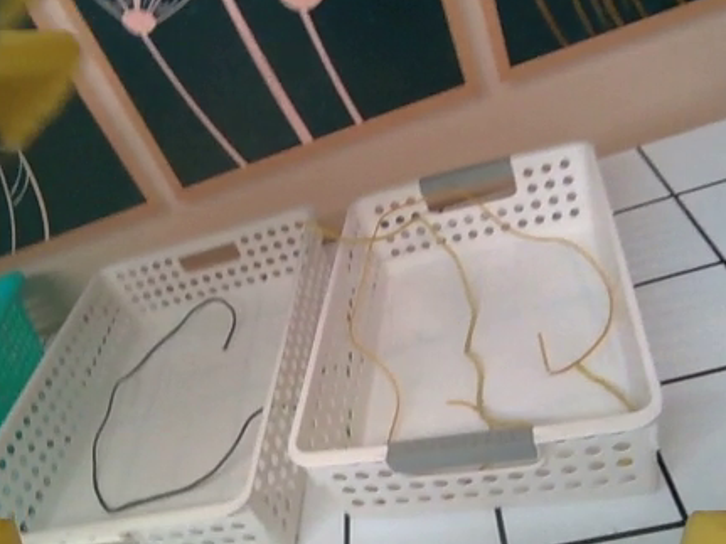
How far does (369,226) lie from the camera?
0.608 meters

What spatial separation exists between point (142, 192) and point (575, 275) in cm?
44.5

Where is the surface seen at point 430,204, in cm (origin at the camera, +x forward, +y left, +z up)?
(59.6, -5.9, 5.9)

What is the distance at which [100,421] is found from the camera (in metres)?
0.612

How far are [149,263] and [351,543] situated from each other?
0.384 metres

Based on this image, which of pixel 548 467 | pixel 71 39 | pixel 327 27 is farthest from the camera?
pixel 327 27

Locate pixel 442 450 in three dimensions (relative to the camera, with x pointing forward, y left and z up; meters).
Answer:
(0.352, -0.042, -0.095)

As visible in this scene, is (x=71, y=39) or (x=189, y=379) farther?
(x=189, y=379)

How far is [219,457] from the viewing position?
1.716 feet

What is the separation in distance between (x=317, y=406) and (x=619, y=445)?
0.615 feet

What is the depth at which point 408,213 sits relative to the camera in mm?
604

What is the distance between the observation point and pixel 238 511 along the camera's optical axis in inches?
14.95

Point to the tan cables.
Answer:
(469, 332)

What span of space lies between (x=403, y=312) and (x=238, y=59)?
283mm

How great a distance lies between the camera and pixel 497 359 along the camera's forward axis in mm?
503

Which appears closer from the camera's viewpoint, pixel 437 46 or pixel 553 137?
pixel 437 46

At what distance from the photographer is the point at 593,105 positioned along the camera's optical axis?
663 mm

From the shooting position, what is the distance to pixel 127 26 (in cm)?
60.7
